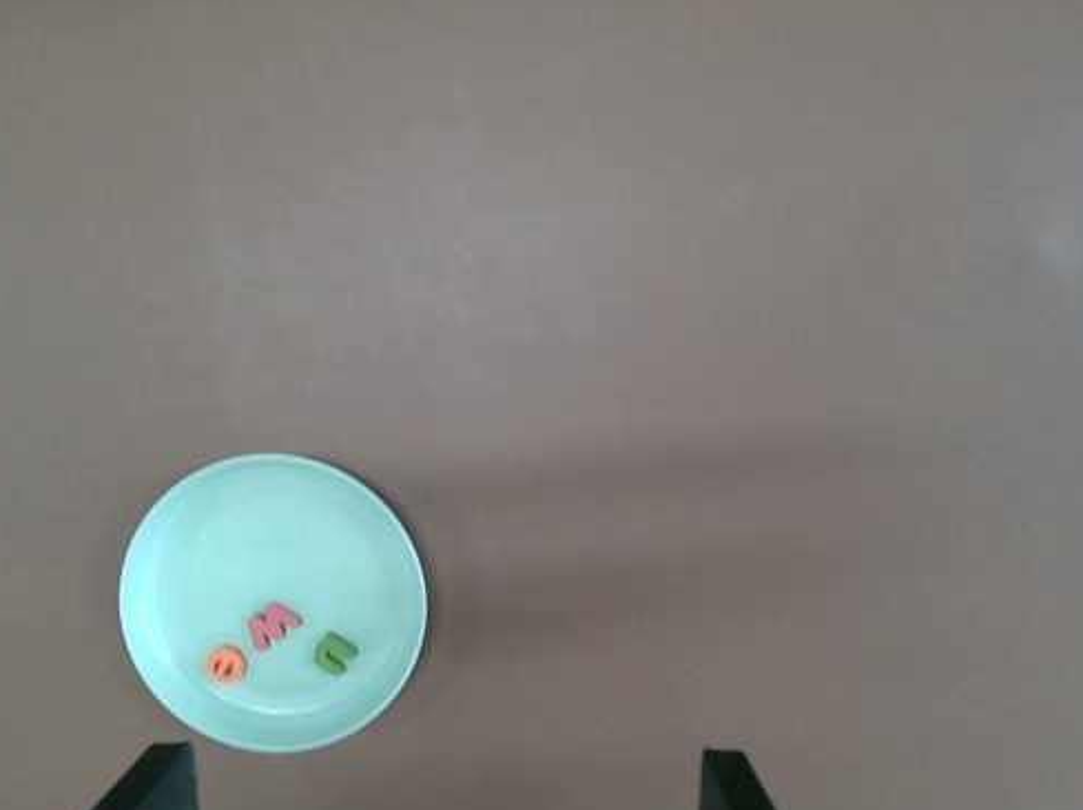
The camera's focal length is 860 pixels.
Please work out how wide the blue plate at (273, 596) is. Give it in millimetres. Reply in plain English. The true width of the blue plate at (273, 596) is 197 mm.
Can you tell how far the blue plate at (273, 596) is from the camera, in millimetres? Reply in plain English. The depth of the blue plate at (273, 596) is 574 mm.
